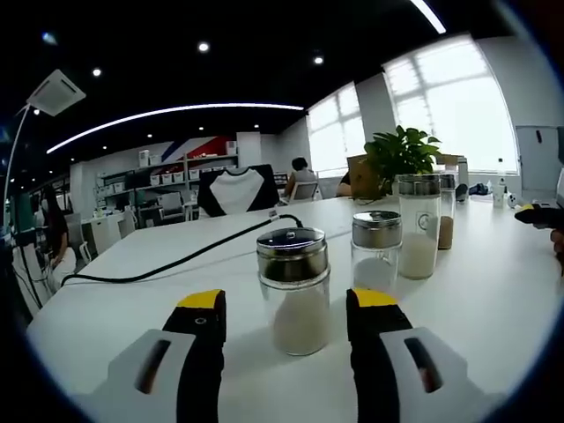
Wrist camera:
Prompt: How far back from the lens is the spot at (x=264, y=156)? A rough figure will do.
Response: It's 515 centimeters away.

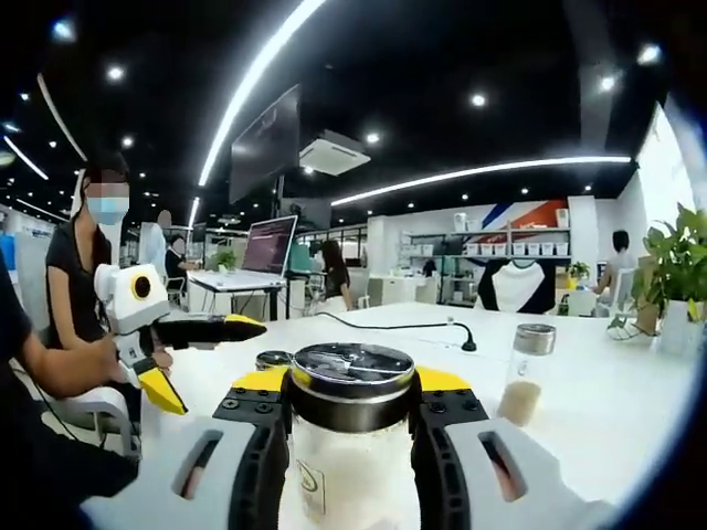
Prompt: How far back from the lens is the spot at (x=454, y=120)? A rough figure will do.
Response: It's 252 centimeters away.

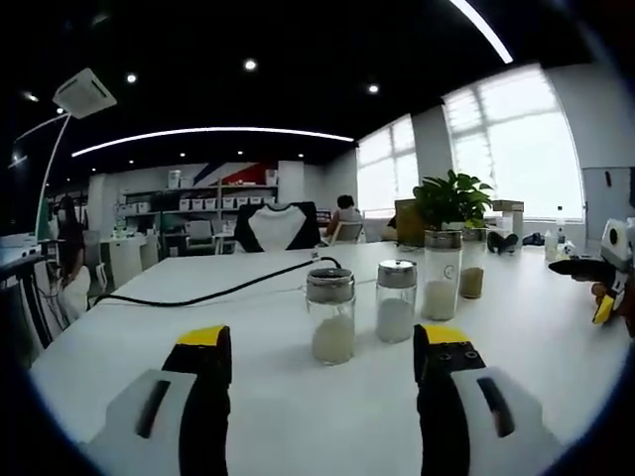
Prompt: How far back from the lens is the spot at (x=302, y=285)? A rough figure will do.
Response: It's 44 centimeters away.

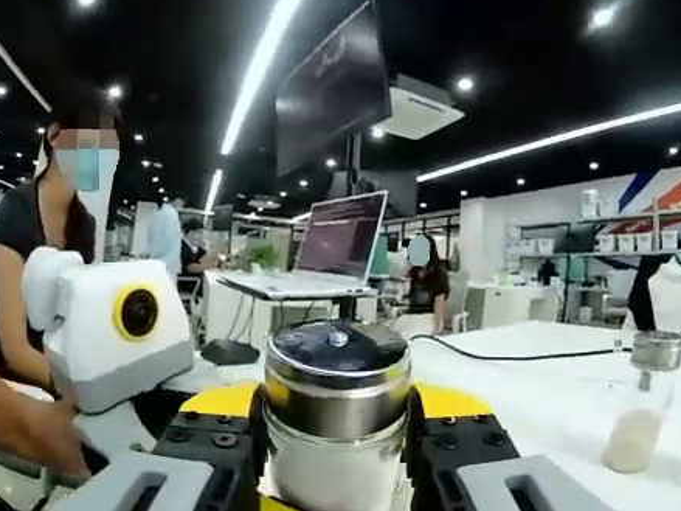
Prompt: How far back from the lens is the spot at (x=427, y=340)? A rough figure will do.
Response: It's 76 centimeters away.

